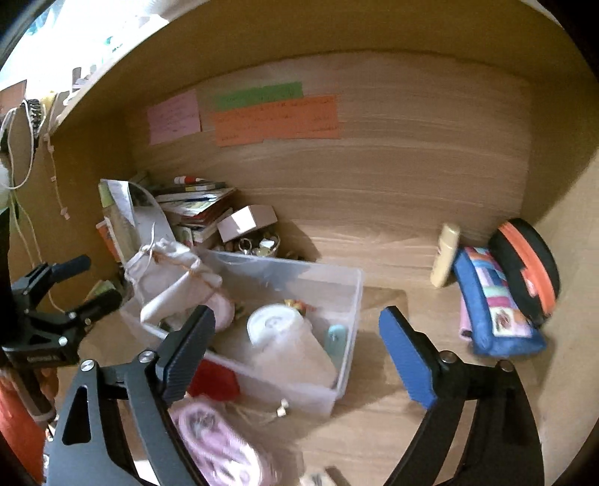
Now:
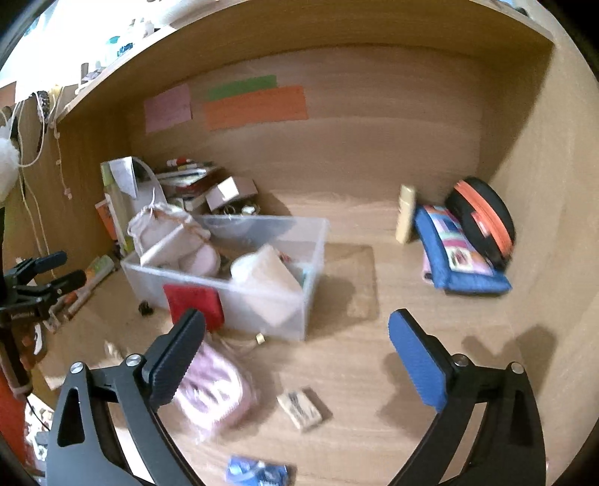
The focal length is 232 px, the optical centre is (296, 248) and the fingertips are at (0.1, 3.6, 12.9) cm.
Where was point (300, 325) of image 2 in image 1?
[326, 398]
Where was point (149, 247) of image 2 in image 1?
[151, 298]
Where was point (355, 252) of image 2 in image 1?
[387, 300]
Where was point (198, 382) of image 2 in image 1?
[214, 459]
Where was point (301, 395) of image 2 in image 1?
[326, 477]
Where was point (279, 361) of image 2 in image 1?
[302, 438]
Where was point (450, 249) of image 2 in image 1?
[494, 309]
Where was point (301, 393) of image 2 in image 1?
[325, 475]
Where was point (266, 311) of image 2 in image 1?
[288, 380]
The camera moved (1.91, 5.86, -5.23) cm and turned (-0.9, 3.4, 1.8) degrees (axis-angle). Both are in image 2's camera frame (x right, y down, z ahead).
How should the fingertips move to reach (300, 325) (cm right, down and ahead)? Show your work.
Match in image 1: (326, 398)
Lens distortion: too large to triangulate
Estimated depth ≈ 22.2 cm
Right of the camera ≈ 0.4 cm
Down from the camera ≈ 7.7 cm
From the fingertips = (right, down, depth) − fingertips = (0.4, 7.7, 22.2) − (0.1, 3.6, 12.9) = (0.3, 4.1, 9.3) cm
Would closing now pinch that exact spot? no
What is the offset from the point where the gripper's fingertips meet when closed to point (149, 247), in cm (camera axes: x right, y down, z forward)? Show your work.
Match in image 1: (151, 298)
Lens distortion: too large to triangulate
Estimated depth ≈ 26.9 cm
Right of the camera ≈ -19.8 cm
Down from the camera ≈ -0.2 cm
From the fingertips = (right, down, depth) − fingertips = (-19.8, -0.2, 26.9) − (0.1, 3.6, 12.9) = (-19.9, -3.8, 14.0) cm
Would closing now pinch that exact spot? no
